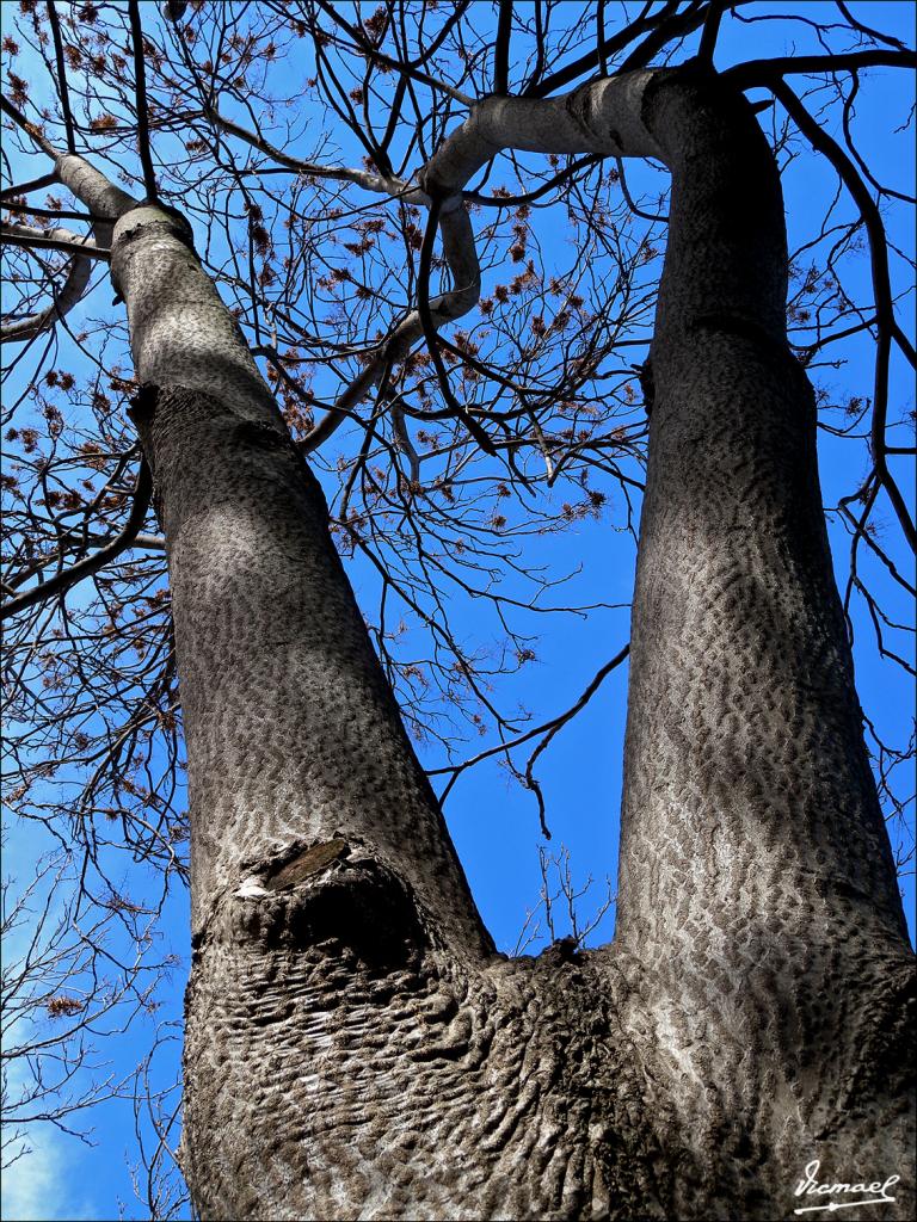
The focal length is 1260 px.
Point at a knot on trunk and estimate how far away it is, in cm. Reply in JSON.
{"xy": [332, 907], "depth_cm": 134.0}
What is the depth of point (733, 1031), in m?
1.215
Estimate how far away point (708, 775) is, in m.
1.389
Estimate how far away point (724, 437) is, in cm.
170.0
